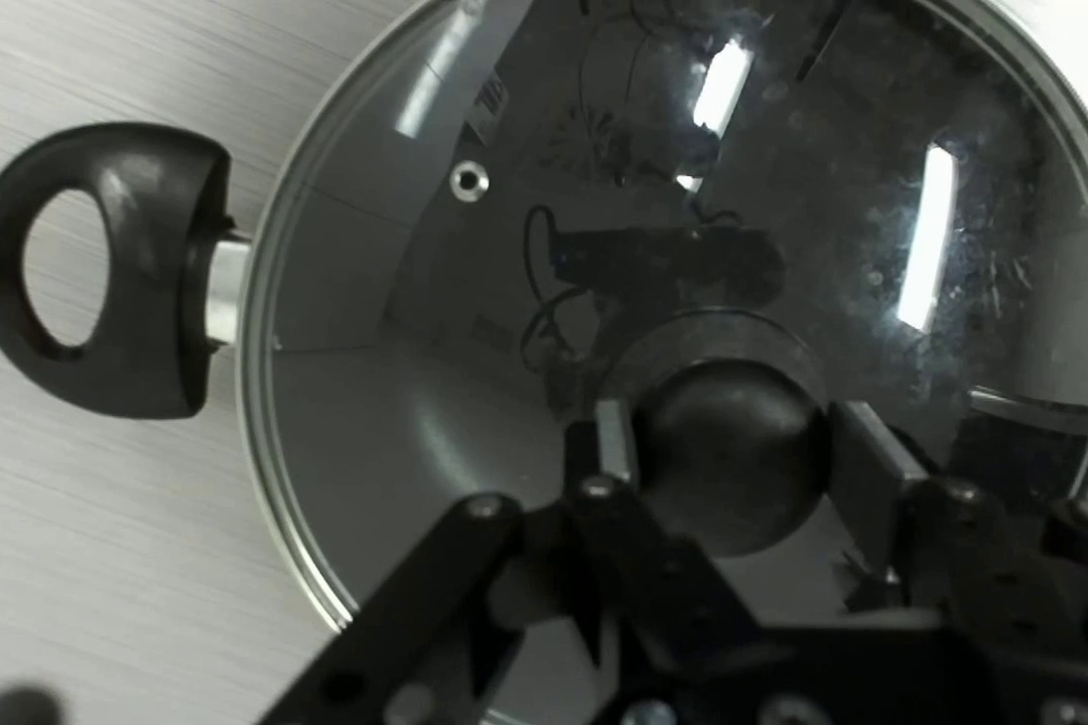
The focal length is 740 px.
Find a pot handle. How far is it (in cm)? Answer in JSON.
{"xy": [141, 273], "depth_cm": 20.7}
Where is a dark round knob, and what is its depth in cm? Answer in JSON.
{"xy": [732, 457], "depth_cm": 15.8}
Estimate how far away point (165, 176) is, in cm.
20.3
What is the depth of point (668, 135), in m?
0.189
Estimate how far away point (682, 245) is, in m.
0.191
